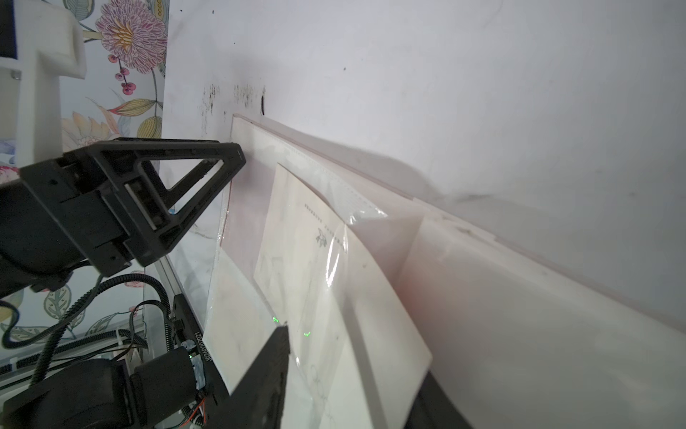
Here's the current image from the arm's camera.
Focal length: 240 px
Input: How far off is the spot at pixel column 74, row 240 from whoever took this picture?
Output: I'd estimate 117 millimeters.
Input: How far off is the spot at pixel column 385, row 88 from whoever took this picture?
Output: I'd estimate 115 millimeters.
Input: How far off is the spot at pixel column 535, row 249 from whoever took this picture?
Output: I'd estimate 82 millimeters.
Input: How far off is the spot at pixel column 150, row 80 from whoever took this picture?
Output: I'd estimate 402 millimeters.
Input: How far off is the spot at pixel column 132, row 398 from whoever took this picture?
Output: I'd estimate 245 millimeters.
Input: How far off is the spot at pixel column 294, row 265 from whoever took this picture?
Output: I'd estimate 136 millimeters.
